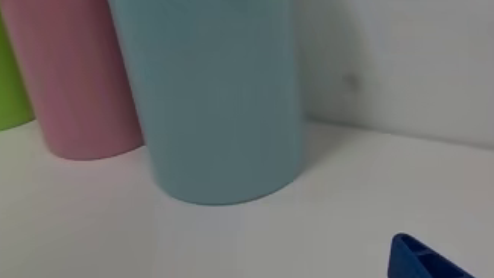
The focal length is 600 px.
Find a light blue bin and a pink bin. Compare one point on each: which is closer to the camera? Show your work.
Light blue bin: at (205, 32), depth ≈ 45.2 cm
Pink bin: at (53, 5), depth ≈ 56.0 cm
Compare the depths: 45.2 < 56.0
Closer to the camera: light blue bin
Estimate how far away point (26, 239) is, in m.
0.528
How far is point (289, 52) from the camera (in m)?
0.498
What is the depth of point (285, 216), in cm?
49.1
